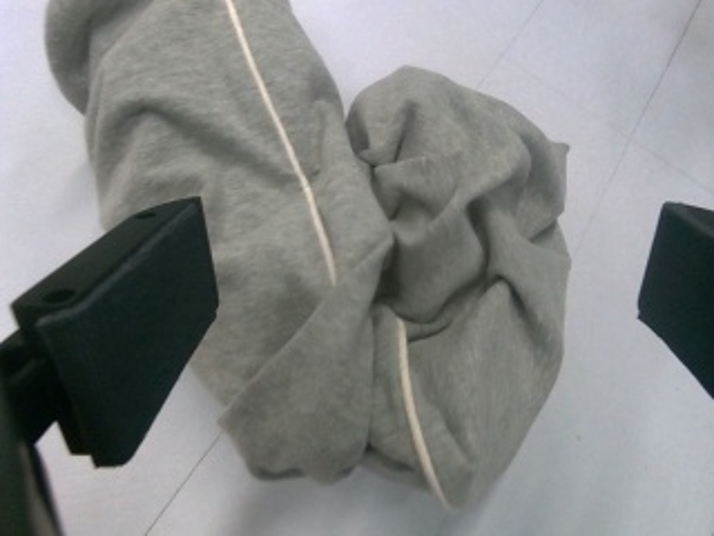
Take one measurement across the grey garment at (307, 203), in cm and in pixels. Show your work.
Actual size ≈ 14.8 cm
Edges: (307, 39), (307, 474)
Apparent size = 474 − 39 = 435 px
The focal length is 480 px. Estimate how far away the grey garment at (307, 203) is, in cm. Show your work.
Depth = focal length × actual size ÷ apparent size = 480 × 14.8 ÷ 435 = 16.3 cm
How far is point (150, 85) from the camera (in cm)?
15.1
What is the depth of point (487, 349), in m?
0.152
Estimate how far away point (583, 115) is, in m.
0.285
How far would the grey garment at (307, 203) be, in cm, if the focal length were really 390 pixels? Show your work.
Depth = focal length × actual size ÷ apparent size = 390 × 14.8 ÷ 435 = 13.3 cm
